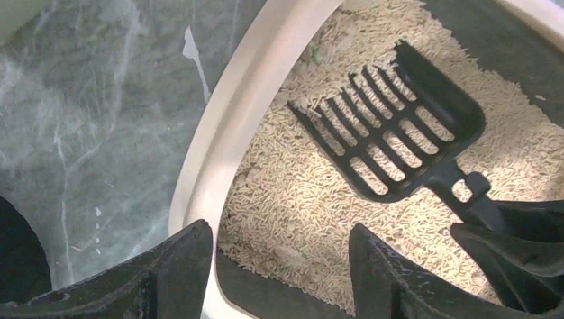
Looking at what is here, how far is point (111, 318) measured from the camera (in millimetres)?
67

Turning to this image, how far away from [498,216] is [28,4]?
0.29 metres

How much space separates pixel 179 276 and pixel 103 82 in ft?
0.70

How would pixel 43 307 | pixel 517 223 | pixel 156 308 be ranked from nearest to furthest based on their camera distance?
pixel 43 307, pixel 156 308, pixel 517 223

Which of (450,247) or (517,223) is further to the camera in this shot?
(450,247)

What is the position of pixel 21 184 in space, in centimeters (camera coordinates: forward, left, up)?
(27.5, 18.2, -1.8)

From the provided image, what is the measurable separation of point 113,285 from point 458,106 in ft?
0.81

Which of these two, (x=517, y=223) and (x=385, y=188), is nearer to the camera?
(x=517, y=223)

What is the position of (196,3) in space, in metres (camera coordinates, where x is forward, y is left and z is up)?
(0.279, 0.059, 0.109)

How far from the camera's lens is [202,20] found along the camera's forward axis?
281 millimetres

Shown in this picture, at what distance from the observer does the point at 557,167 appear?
33.3 cm

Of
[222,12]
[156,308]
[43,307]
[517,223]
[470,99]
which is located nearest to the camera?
[43,307]

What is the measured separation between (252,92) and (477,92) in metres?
0.21

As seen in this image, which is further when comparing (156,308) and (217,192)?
(217,192)

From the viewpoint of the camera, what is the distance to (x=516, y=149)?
32.5 cm

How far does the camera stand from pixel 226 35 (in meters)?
0.28

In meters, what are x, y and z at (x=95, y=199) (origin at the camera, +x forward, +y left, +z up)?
(0.285, 0.135, -0.029)

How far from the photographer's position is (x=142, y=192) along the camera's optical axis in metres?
0.29

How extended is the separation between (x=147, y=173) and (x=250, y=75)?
0.13 meters

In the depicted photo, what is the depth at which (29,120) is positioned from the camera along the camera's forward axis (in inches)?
10.67

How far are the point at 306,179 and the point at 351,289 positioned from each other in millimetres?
104

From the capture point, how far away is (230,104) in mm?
206

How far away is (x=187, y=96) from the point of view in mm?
286
